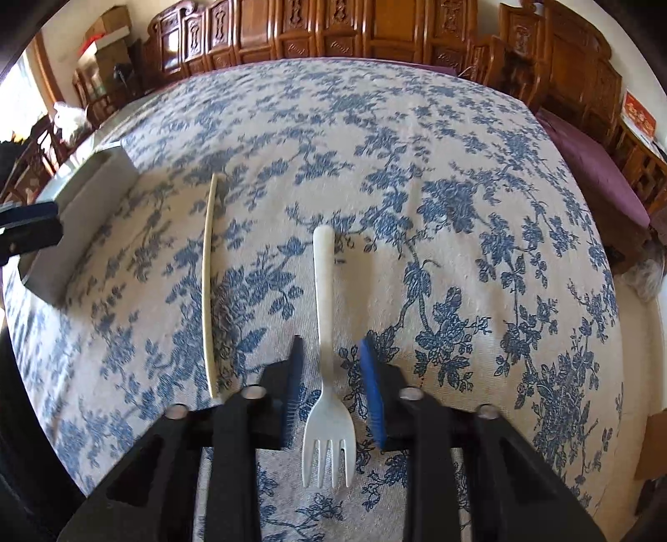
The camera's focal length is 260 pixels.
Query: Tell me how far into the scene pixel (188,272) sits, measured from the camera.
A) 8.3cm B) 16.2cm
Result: B) 16.2cm
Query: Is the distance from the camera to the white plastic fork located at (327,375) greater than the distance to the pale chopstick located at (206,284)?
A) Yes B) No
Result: B) No
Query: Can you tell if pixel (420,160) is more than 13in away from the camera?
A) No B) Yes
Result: A) No
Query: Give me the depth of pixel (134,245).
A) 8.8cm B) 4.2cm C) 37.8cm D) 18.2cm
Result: D) 18.2cm
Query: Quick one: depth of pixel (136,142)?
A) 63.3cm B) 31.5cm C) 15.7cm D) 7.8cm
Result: B) 31.5cm
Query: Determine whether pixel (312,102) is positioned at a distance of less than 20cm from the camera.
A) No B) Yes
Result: A) No
